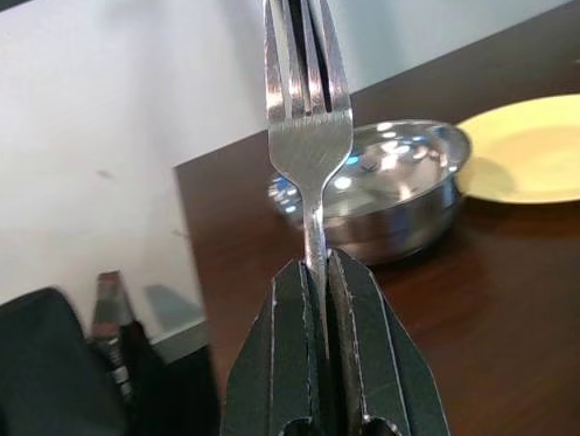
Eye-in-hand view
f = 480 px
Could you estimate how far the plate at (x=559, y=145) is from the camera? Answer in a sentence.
From where the picture was taken, the plate at (x=559, y=145) is about 43.2 cm away.
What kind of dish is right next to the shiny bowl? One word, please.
Plate
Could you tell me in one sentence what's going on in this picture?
A black gripper holds a metal fork upright in front of a dark brown surface with a shiny metal bowl and a yellow plate on it.
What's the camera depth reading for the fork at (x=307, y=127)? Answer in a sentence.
The camera sees the fork at (x=307, y=127) at a depth of 12.7 cm.
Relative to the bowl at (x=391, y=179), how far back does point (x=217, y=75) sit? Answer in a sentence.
How much farther point (x=217, y=75) is than the bowl at (x=391, y=179) from the camera: 48.5 cm.
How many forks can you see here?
Just one
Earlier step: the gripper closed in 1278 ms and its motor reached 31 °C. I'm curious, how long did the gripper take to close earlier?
The gripper took 1278 ms to close.
